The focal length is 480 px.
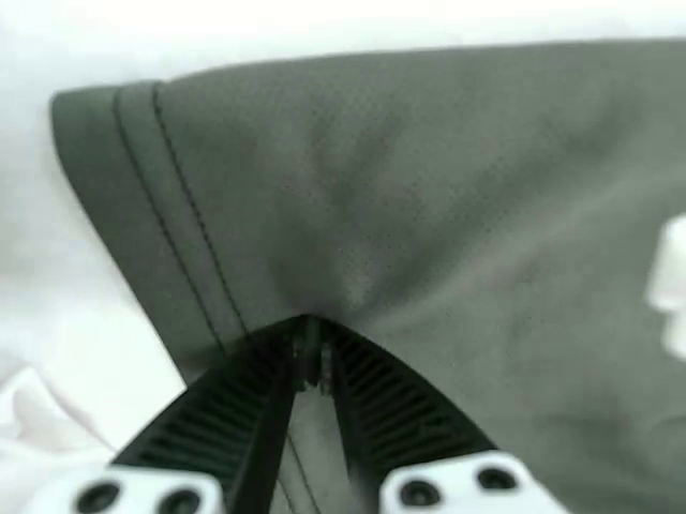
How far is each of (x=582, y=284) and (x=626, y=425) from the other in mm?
65

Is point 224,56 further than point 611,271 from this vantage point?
No

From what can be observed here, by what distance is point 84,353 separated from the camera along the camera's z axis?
0.397 feet

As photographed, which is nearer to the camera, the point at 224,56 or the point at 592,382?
the point at 224,56

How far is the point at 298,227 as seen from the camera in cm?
11.2

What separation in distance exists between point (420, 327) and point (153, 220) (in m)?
0.073

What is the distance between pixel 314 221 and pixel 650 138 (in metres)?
0.078

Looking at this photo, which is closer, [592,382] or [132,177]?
[132,177]

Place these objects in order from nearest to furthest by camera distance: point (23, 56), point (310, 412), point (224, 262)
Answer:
point (23, 56), point (224, 262), point (310, 412)

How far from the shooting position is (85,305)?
116 mm

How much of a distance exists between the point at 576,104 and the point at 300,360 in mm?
83

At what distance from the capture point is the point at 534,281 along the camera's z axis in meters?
0.130

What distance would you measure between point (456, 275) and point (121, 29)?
90 mm

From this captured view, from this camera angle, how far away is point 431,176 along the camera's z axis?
0.354ft

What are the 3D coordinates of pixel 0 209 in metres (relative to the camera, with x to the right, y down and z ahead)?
(-0.072, -0.010, 0.103)

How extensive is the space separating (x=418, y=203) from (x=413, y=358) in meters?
0.050

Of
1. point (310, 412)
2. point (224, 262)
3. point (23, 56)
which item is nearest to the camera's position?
point (23, 56)

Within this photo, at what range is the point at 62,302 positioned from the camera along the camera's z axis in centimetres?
11.4

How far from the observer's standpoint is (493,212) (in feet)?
0.373

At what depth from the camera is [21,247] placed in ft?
0.350

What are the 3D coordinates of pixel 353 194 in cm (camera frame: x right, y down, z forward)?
(0.2, -1.4, 10.9)

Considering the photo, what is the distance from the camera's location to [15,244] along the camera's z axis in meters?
0.106

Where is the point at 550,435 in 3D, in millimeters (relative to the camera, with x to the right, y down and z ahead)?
(70, 60, 164)
